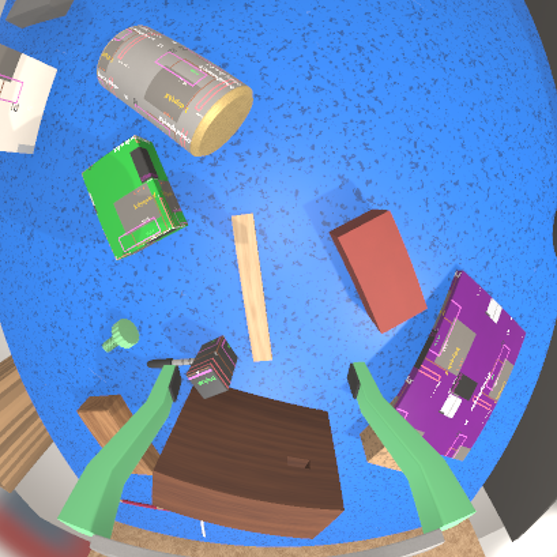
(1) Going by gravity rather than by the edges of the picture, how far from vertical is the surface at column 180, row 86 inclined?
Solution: 90 deg
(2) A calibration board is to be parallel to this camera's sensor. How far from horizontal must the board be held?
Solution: 15 deg
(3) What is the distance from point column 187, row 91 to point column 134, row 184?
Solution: 85 mm
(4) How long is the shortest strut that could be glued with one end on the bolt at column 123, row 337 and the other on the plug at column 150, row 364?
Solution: 25 mm
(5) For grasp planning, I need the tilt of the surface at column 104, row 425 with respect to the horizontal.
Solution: 0 deg
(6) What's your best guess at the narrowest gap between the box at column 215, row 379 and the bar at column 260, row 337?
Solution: 15 mm
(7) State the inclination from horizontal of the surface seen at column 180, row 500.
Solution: 0 deg
